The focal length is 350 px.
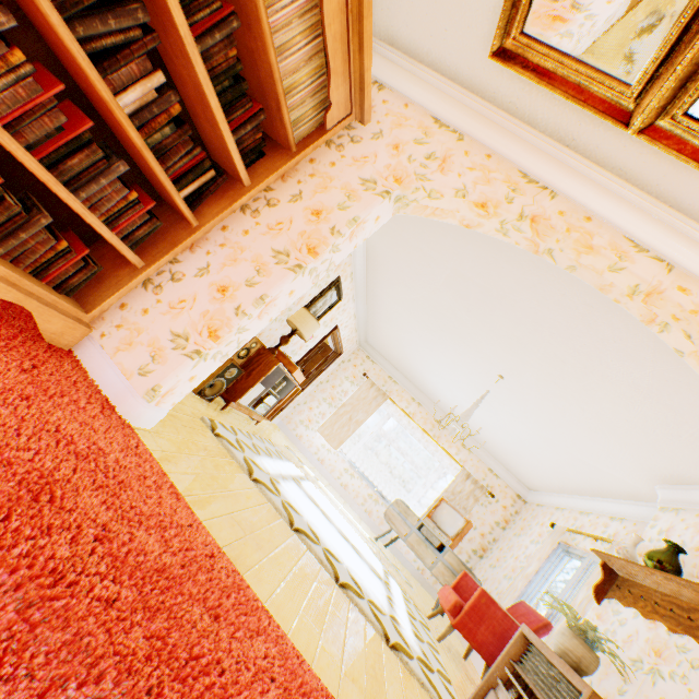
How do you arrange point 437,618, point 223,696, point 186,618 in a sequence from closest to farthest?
point 223,696 → point 186,618 → point 437,618

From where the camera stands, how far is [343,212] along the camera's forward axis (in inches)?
93.9

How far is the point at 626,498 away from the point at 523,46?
5755mm

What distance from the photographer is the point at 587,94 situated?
202 centimetres

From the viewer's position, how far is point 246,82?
6.31 feet

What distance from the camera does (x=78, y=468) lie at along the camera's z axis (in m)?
1.32

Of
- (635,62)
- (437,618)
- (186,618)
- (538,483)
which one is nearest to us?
(186,618)

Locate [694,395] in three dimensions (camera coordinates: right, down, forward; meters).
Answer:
(2.92, 0.39, 2.96)

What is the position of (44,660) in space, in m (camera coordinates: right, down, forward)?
(-0.65, 0.66, 0.75)

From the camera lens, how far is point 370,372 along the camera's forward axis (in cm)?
927

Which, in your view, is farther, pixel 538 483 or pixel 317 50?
pixel 538 483

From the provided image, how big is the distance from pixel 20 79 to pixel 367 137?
1.98 m

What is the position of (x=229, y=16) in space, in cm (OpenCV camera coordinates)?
(-56, -157, 165)

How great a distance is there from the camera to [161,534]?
1.43 metres

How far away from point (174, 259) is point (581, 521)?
274 inches

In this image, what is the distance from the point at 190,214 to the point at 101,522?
1674 millimetres

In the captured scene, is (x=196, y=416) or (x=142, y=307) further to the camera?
(x=196, y=416)

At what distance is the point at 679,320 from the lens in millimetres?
2096

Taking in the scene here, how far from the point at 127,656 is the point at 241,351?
140 inches

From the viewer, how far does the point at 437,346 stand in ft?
20.4

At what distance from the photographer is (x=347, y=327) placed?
7859 millimetres

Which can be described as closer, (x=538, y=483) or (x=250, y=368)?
(x=250, y=368)

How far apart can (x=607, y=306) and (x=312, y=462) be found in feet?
23.3
